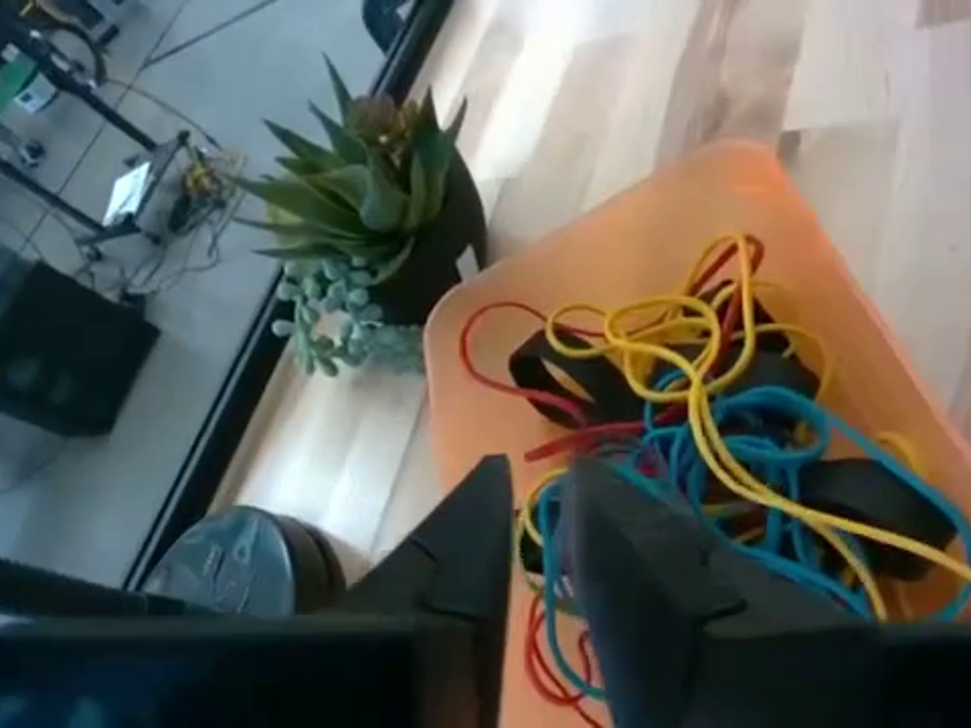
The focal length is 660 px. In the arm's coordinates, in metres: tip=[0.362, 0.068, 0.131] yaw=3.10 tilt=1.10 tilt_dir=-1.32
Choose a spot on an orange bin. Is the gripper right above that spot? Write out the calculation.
Orange bin: at (622, 255)
Going straight down, the gripper lands at: (725, 661)
Gap right in the picture ≈ 0.006 m (measured in the arm's xy plane; from this camera angle, the point appears left of the landing spot)
Gap up in the picture ≈ 0.121 m
Picture right, in the arm's axes = (cos(yaw), sin(yaw)) = (cos(3.10), sin(3.10)) = (-0.999, 0.042)
Picture up, in the arm's axes = (-sin(yaw), cos(yaw)) = (-0.042, -0.999)
Move = gap right × picture right + gap up × picture up = 0.006 × (-0.999, 0.042) + 0.121 × (-0.042, -0.999) = (-0.011, -0.121) m
New position = tip + move = (0.362, 0.068) + (-0.011, -0.121) = (0.351, -0.053) m
Length of the move = √((-0.011)² + (-0.121)²) = 0.121 m
Lined up (within 0.02 m)? 0.121 ≥ 0.02, so no
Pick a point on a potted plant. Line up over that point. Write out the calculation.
Potted plant: at (375, 223)
Going straight down, the gripper lands at: (725, 661)
Gap right in the picture ≈ -0.080 m
Gap up in the picture ≈ 0.156 m
Picture right, in the arm's axes = (cos(yaw), sin(yaw)) = (cos(3.10), sin(3.10)) = (-0.999, 0.042)
Picture up, in the arm's axes = (-sin(yaw), cos(yaw)) = (-0.042, -0.999)
Move = gap right × picture right + gap up × picture up = -0.080 × (-0.999, 0.042) + 0.156 × (-0.042, -0.999) = (0.073, -0.159) m
New position = tip + move = (0.362, 0.068) + (0.073, -0.159) = (0.435, -0.091) m
Length of the move = √(0.073² + (-0.159)²) = 0.175 m
Lined up to begin with (within 0.02 m)? 0.175 ≥ 0.02, so no
